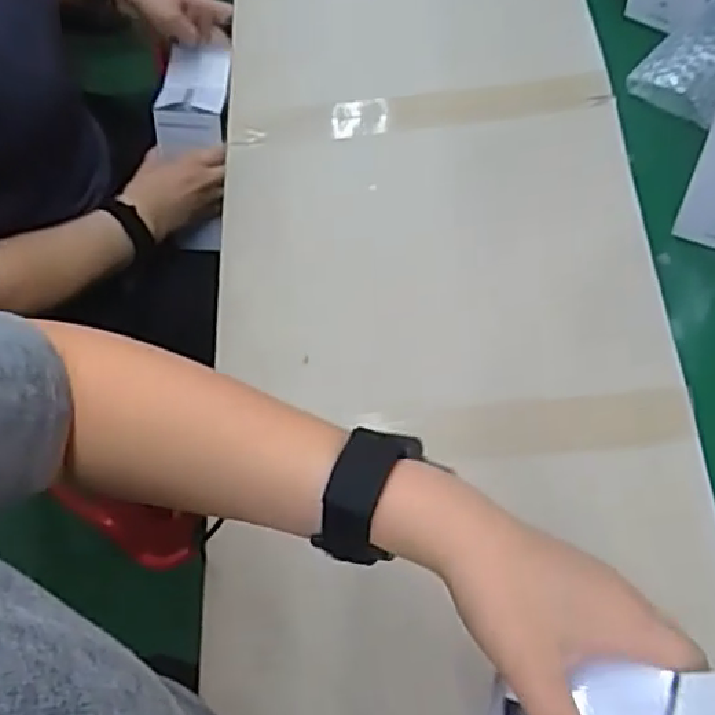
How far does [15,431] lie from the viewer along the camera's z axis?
11.09 inches

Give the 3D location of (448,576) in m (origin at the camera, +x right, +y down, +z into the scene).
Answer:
(0.035, 0.085, 0.291)

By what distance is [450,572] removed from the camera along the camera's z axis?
0.29 metres

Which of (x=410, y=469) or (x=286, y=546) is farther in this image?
(x=286, y=546)

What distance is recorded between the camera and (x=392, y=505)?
0.995 ft

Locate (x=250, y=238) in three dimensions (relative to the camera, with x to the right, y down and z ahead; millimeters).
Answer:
(-89, -98, 682)

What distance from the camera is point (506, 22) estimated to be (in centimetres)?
90.1

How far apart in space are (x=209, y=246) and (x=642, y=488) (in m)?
0.53

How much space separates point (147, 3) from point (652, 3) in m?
0.54

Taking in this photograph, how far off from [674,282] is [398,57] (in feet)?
1.51

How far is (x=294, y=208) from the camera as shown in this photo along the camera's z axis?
27.09 inches

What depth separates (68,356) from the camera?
32.5 cm

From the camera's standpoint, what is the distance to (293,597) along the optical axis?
48.9 centimetres

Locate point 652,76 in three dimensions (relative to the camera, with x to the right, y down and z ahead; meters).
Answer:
(0.257, -0.240, 0.693)

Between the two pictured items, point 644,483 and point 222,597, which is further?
point 644,483

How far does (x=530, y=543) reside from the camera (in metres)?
0.31

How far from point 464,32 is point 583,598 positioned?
30.17 inches

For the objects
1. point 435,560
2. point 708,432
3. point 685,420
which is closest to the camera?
point 435,560

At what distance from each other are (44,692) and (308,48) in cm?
88.8

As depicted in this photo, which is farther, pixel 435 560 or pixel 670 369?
pixel 670 369

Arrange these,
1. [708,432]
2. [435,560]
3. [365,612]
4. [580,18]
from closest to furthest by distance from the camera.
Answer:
[435,560], [365,612], [708,432], [580,18]

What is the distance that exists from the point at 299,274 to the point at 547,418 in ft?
0.80

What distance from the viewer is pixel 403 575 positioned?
48.7 cm
